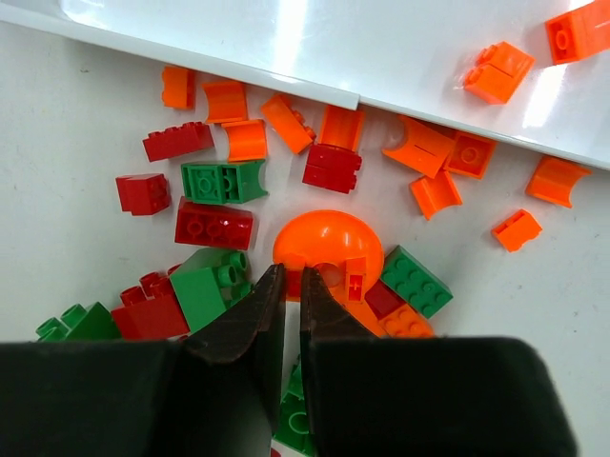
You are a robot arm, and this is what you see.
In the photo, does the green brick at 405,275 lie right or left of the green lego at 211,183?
right
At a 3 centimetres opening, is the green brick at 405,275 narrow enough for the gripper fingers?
Yes
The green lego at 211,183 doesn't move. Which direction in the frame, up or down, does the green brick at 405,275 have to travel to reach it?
up
